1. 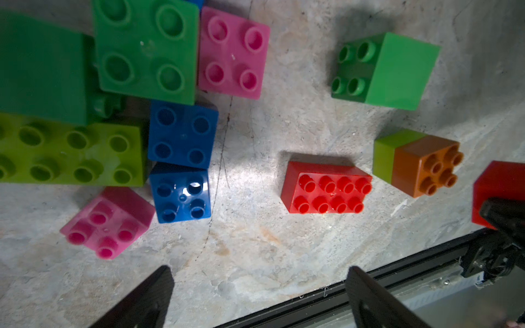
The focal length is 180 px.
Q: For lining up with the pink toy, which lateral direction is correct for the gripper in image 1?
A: Left.
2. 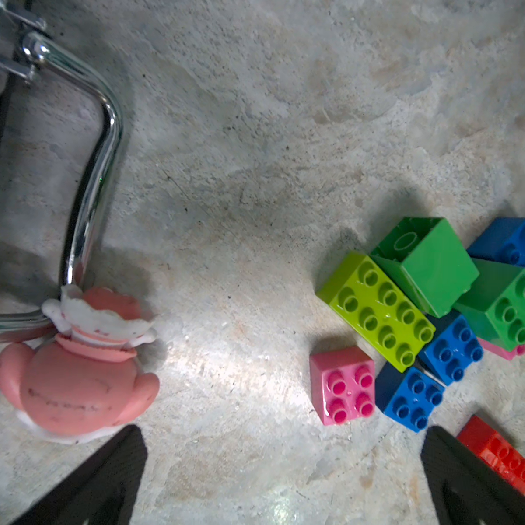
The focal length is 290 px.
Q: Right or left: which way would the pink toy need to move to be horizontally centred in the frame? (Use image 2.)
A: Left.
